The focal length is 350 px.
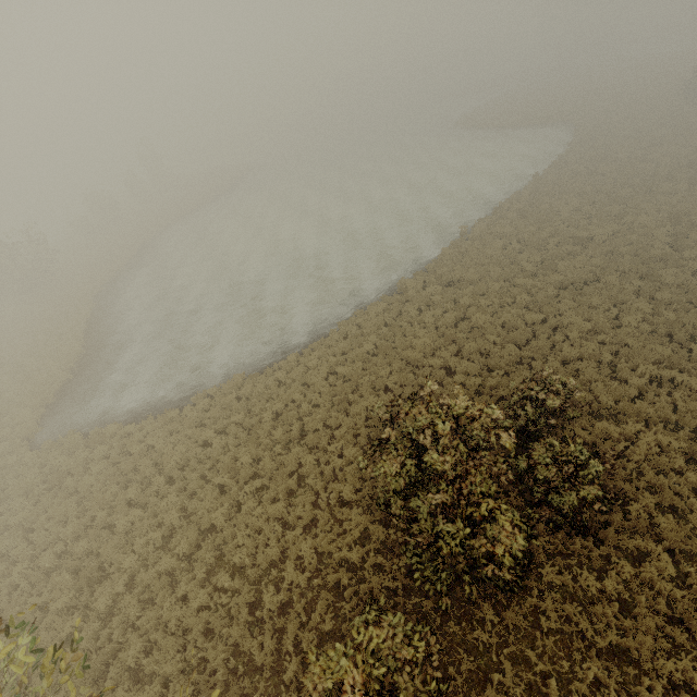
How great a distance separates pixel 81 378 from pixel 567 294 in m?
27.2

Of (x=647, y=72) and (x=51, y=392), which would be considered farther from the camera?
(x=647, y=72)

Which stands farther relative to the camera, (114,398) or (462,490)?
(114,398)

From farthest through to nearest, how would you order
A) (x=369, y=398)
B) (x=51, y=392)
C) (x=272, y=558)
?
1. (x=51, y=392)
2. (x=369, y=398)
3. (x=272, y=558)

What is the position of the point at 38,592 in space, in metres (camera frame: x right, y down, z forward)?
(-10.26, 8.10, 11.54)

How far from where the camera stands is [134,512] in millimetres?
12492

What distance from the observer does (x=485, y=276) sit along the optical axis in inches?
769

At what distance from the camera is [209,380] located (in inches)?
720

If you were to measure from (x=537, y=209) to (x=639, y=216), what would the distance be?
18.9 ft

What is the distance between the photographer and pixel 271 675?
8.69 m

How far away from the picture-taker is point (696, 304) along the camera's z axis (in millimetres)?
14633

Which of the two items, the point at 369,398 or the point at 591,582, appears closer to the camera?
the point at 591,582

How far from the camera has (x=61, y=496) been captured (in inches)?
553

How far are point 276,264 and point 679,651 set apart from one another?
27.9m

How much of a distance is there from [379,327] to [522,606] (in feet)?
40.1

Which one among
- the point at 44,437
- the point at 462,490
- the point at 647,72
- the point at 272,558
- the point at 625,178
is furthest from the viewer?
the point at 647,72

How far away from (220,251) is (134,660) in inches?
1196

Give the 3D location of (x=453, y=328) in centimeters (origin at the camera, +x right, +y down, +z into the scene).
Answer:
(483, -93, 1603)

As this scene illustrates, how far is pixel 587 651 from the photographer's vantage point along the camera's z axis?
782cm

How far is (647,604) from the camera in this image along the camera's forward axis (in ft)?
26.7

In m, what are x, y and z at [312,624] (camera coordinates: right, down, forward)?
(-0.96, 7.23, 9.13)
